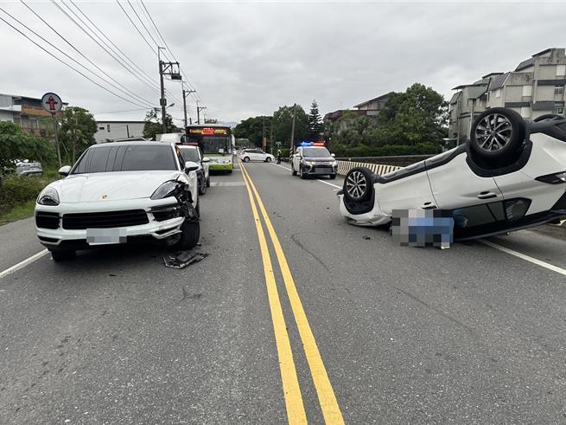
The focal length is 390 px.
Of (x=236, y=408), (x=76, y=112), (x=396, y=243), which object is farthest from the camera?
(x=76, y=112)

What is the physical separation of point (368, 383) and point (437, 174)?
430 centimetres

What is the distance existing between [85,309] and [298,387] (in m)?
2.56

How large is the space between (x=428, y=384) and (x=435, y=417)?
1.14ft

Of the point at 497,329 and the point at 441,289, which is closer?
the point at 497,329

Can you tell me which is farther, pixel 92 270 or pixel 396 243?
pixel 396 243

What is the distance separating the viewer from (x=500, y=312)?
155 inches

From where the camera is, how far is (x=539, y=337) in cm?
341

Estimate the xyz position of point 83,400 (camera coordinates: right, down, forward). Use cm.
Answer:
(-133, 125, 262)

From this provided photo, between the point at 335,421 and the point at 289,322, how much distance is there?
137cm

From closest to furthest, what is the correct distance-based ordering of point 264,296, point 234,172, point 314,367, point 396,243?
1. point 314,367
2. point 264,296
3. point 396,243
4. point 234,172

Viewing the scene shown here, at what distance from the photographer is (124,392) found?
2.70 m

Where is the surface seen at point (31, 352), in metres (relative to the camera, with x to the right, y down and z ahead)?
(-2.09, 1.16, 3.26)

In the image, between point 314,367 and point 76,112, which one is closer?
point 314,367

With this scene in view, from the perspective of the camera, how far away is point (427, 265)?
5.45m

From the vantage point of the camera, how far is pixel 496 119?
5.34 meters

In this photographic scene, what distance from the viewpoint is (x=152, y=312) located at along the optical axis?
3.98 metres

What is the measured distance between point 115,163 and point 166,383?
468 centimetres

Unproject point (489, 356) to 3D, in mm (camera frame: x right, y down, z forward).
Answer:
(1645, 1143, 3121)

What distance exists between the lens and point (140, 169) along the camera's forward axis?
639cm

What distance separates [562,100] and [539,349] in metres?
61.5

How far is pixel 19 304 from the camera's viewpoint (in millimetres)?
4269

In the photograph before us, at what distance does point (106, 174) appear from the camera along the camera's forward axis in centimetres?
601
